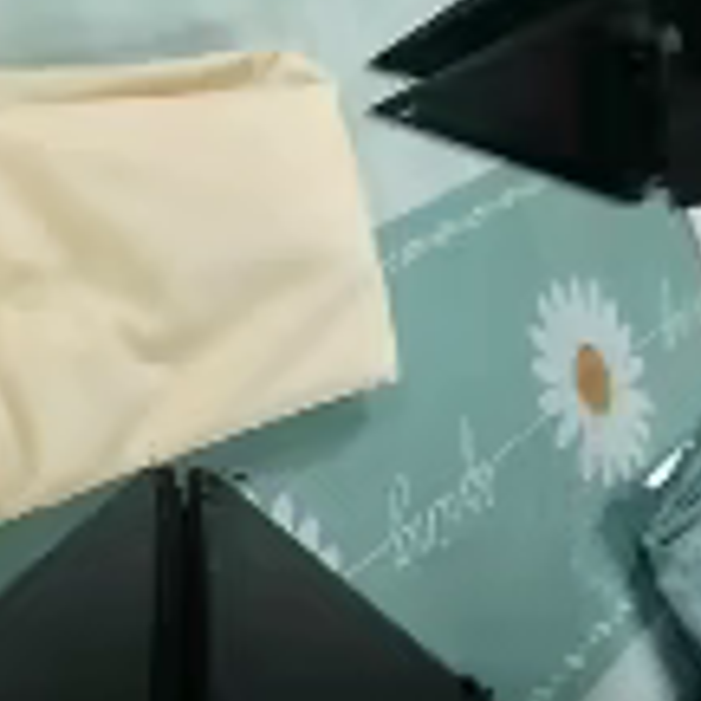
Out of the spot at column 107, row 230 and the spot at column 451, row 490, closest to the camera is the spot at column 107, row 230.
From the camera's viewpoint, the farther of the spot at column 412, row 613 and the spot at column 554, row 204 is the spot at column 554, row 204.
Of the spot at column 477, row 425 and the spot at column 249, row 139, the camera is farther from the spot at column 477, row 425.
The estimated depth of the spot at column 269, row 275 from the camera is 60.6 cm.
